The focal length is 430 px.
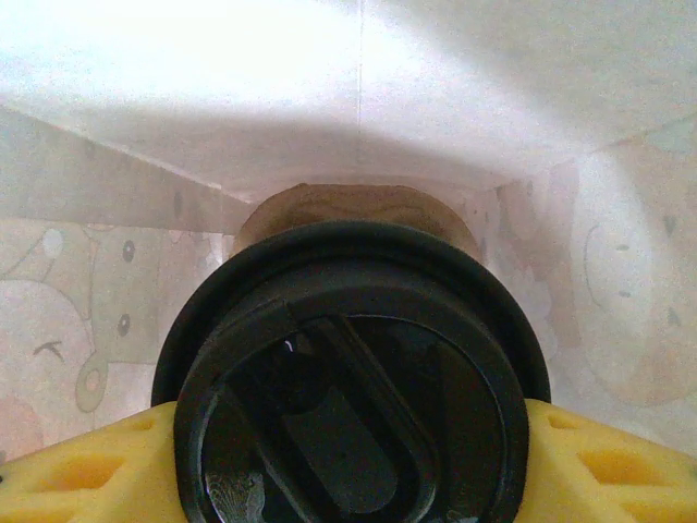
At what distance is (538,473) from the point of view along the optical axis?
0.254 ft

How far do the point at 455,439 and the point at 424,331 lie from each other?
0.066ft

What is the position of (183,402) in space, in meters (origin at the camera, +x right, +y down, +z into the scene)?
(-0.029, 0.024, 0.074)

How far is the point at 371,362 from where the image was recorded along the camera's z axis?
75 millimetres

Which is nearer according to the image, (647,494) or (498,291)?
(647,494)

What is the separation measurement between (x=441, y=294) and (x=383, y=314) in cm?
1.3

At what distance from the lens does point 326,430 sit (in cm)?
7.5

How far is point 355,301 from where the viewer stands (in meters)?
0.073

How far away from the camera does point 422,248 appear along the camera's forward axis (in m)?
0.086

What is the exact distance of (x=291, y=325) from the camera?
0.239 ft

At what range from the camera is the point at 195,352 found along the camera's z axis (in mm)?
92

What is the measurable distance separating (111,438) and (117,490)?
0.052ft

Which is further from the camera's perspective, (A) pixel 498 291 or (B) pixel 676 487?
(A) pixel 498 291

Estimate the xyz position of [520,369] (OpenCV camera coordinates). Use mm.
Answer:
(36, 22, 90)

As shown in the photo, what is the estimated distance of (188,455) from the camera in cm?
7.3

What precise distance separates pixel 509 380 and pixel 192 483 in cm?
5.8

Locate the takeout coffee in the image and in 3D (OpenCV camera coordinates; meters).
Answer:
(349, 381), at (0.000, 0.020, 0.074)
